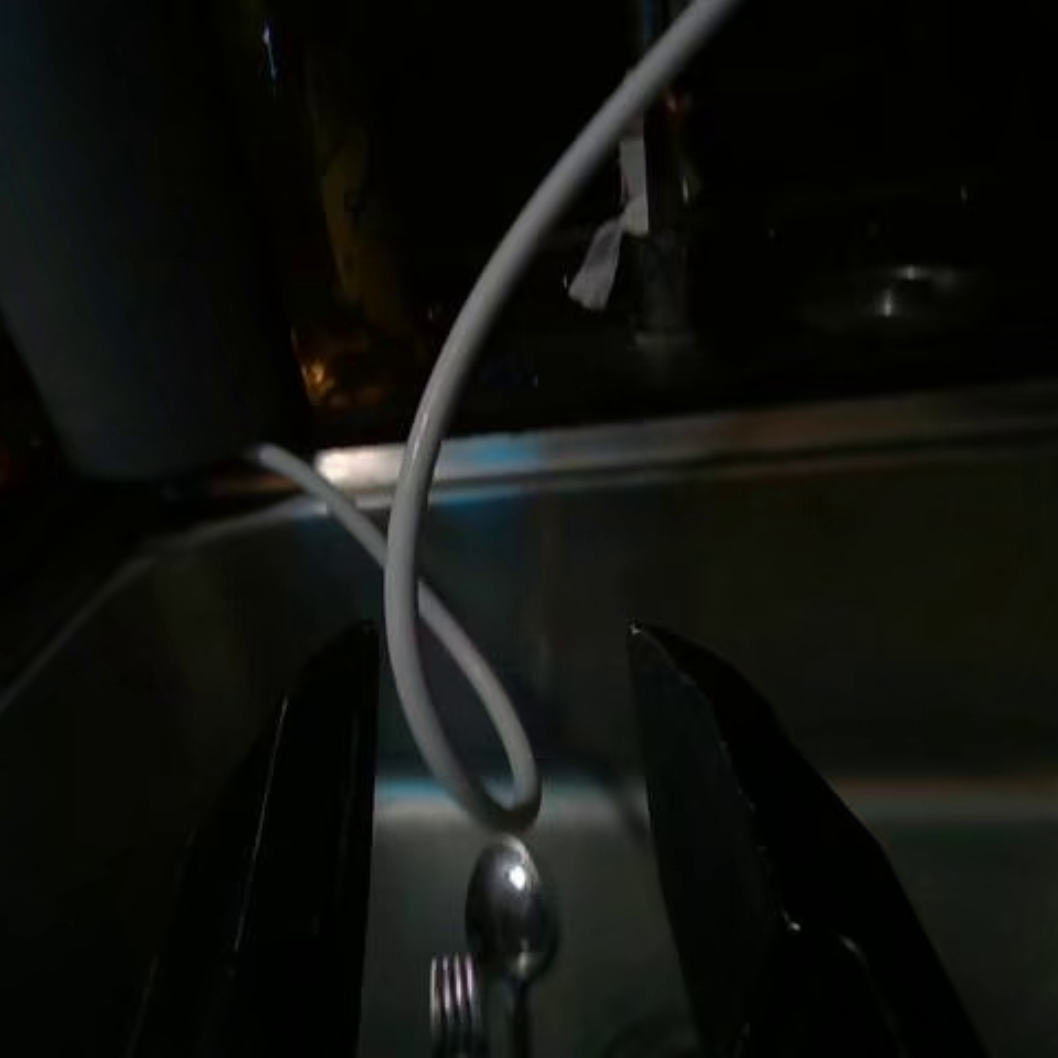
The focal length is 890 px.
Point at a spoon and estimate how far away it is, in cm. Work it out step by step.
Pixel: (512, 931)
Edges: (477, 959), (556, 932)
Size in the image = sqrt((556 - 477)^2 + (959 - 932)^2) = 83 px
Real size: about 4.1 cm
Depth = focal length * real size / size in the image = 890 * 4.1 / 83 = 44.0 cm
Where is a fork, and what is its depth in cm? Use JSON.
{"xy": [459, 1019], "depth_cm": 39.9}
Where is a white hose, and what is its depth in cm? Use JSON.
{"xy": [463, 787], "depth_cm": 30.0}
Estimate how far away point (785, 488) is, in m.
0.395
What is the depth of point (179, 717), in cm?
42.4
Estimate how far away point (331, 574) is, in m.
0.441
